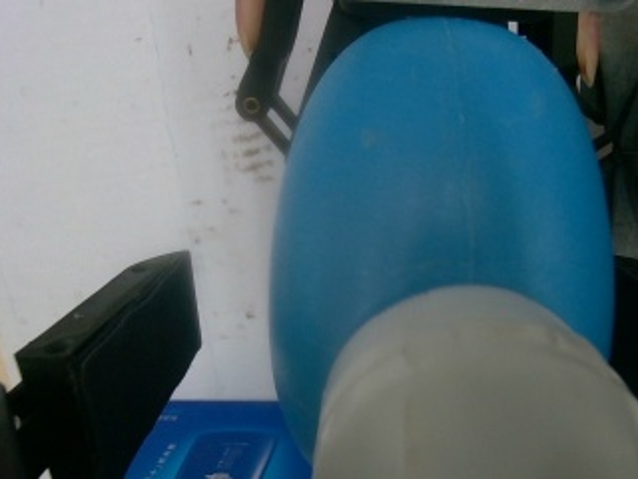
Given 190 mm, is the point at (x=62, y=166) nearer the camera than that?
no
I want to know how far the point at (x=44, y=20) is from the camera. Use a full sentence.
The depth at the point at (x=44, y=20) is 333 mm.
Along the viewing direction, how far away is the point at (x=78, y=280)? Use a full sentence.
Measured from the camera, the point at (x=78, y=280) is 388 mm away.
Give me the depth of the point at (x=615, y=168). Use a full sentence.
The distance between the camera and the point at (x=615, y=168) comes out to 445 mm.
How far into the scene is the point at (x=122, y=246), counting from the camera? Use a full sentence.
From the viewpoint of this photo, the point at (x=122, y=246) is 373 mm away.
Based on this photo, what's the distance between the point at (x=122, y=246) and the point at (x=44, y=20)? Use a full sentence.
The Euclidean distance from the point at (x=122, y=246) to the point at (x=44, y=20) measures 176 mm.
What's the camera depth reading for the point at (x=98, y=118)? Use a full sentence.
The distance between the camera and the point at (x=98, y=118) comes out to 347 mm.
